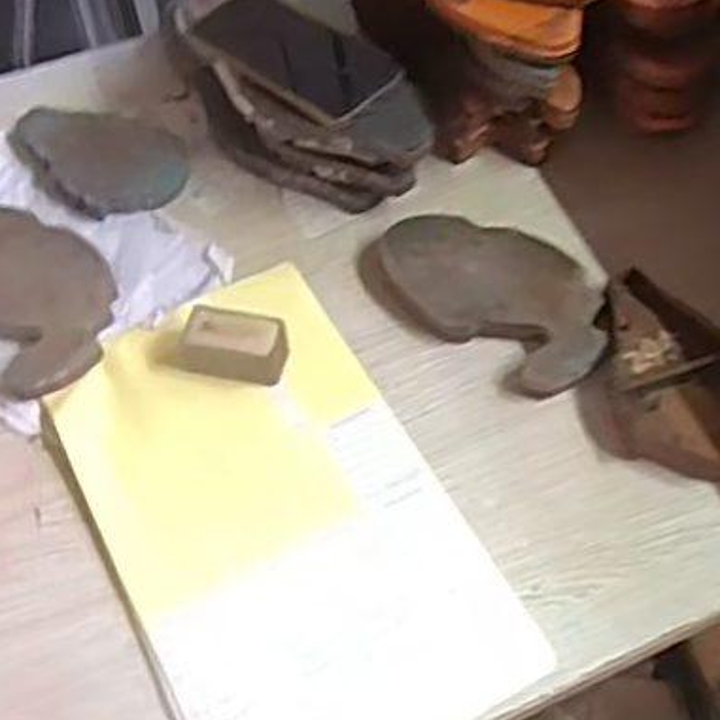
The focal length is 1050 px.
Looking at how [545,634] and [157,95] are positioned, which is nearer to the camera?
[545,634]

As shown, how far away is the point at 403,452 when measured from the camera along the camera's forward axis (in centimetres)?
70.5

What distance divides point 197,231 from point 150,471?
0.20 metres

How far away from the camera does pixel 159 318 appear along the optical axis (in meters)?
0.76

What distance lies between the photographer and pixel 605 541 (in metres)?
0.67

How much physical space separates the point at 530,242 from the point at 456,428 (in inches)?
6.25

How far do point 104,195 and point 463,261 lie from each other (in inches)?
11.38

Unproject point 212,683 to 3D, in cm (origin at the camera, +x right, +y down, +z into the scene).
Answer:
(-8.5, 18.7, 62.4)

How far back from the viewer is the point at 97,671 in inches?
25.25

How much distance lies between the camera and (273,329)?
2.369 ft

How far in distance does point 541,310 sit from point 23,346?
1.194 feet

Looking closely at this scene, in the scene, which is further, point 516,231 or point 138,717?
point 516,231

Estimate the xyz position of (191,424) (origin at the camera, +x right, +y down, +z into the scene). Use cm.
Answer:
(-11.3, 4.3, 72.3)

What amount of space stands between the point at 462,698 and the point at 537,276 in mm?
302

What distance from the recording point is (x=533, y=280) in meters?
0.75

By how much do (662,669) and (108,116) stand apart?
0.79 meters

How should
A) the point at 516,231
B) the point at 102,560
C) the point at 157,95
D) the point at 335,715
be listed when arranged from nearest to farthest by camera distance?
the point at 335,715, the point at 102,560, the point at 516,231, the point at 157,95

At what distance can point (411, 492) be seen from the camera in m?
0.69

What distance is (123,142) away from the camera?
852 mm

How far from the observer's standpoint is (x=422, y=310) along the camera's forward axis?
0.76m

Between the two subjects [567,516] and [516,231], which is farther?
[516,231]

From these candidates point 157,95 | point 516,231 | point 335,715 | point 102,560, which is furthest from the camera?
point 157,95

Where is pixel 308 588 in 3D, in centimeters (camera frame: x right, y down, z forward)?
(-3.1, 14.0, 65.7)
